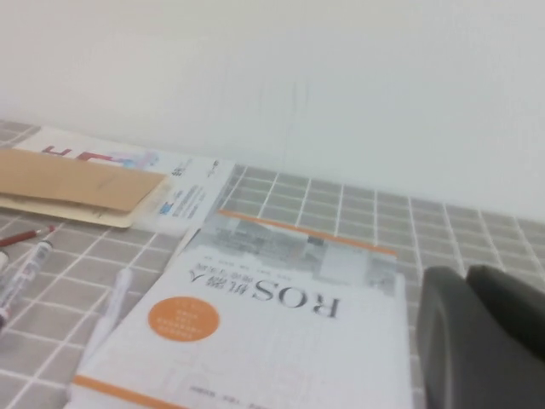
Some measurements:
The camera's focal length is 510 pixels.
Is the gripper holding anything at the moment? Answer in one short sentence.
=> No, the gripper doesn't appear to be holding anything.
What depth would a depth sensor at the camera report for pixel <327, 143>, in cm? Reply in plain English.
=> Approximately 73 centimetres.
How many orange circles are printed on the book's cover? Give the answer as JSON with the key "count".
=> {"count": 1}
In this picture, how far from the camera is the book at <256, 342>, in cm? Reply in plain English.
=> Around 36 centimetres.
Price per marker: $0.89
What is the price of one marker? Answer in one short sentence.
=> One marker costs $0.89.
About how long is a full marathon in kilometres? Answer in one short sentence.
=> A full marathon is about 42.2 kilometres long.
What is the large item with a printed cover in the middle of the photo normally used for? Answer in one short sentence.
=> It is a book, which is normally used for reading and learning.
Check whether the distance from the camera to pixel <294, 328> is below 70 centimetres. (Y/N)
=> Y
